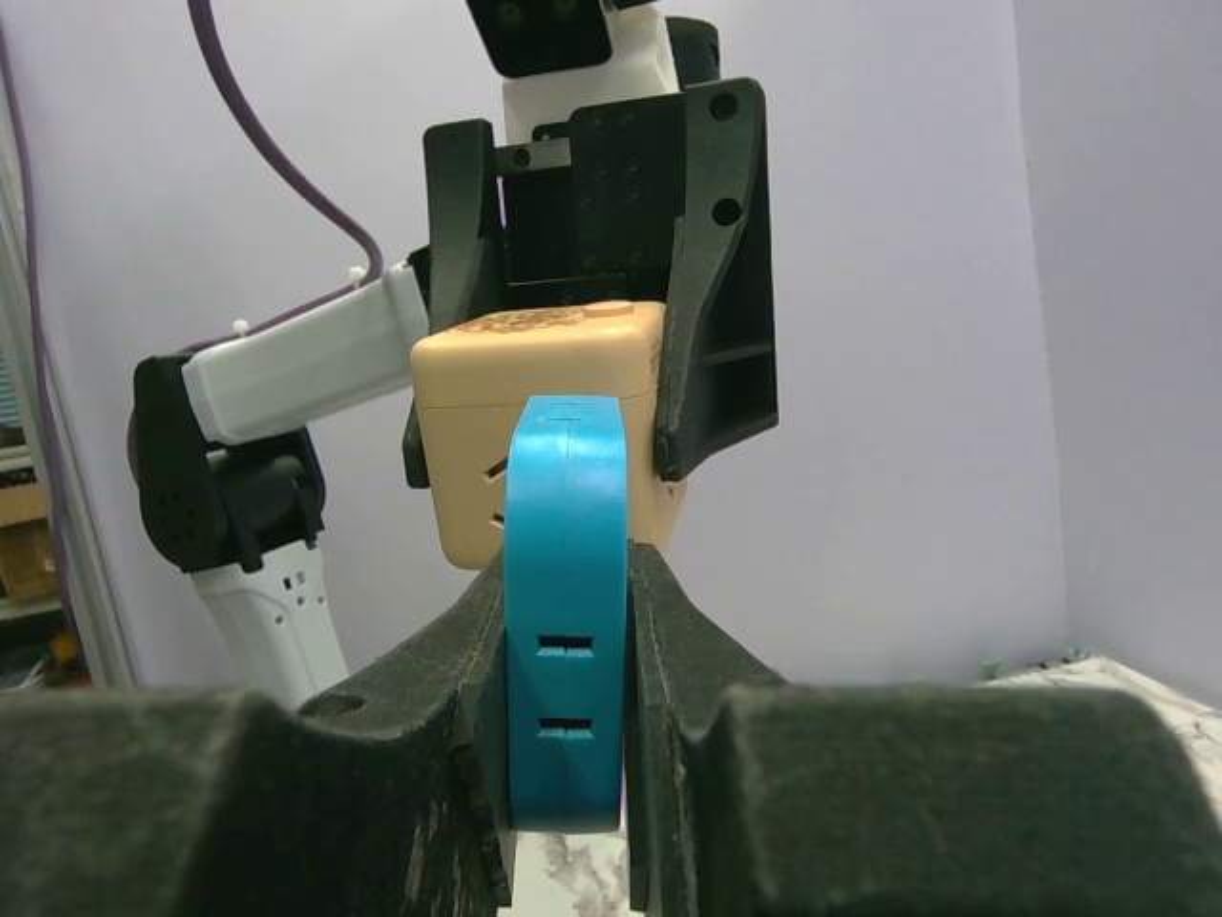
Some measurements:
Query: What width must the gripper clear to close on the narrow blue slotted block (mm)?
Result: roughly 16 mm
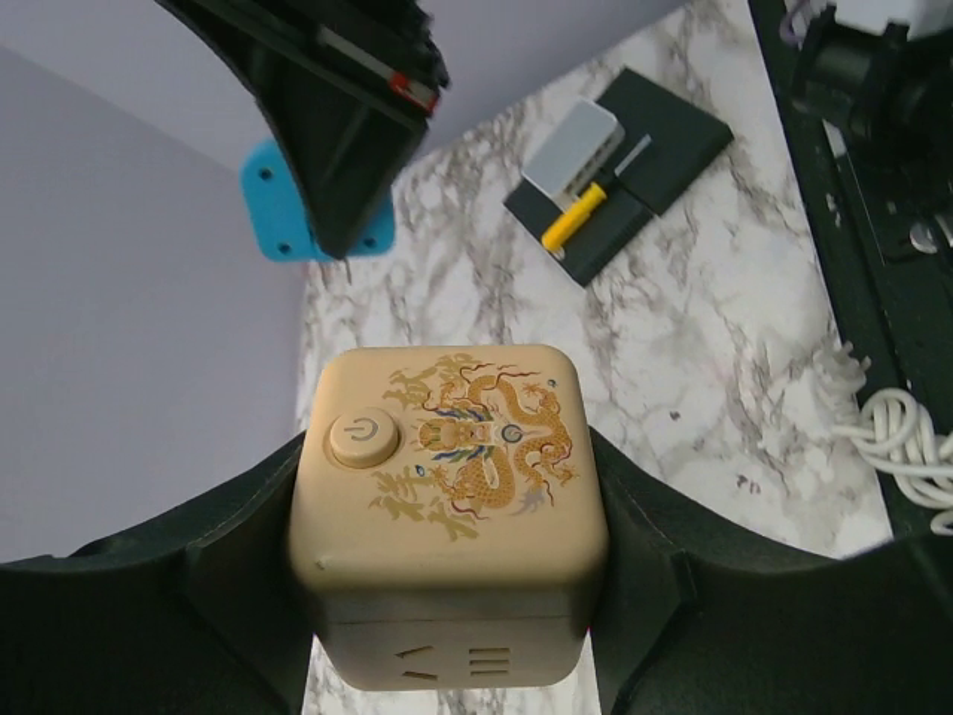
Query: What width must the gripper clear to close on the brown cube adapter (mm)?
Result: roughly 53 mm
